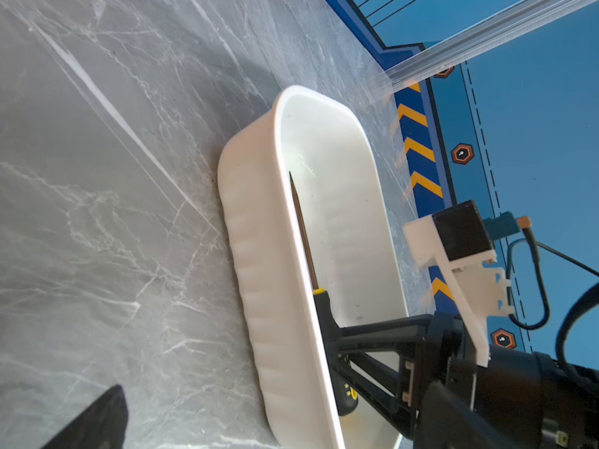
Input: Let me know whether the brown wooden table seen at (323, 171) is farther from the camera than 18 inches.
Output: There isn't a brown wooden table in this view.
Input: What's the distance to the bin seen at (253, 268) from the camera position? Tell me briefly.
Output: That's 7.6 inches.
Input: Depth of the surface at (115, 85) from the viewer? Tell me briefly.
Output: The surface at (115, 85) sits about 6.4 inches away.
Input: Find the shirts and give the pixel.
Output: I don't see the shirts anywhere in the frame.
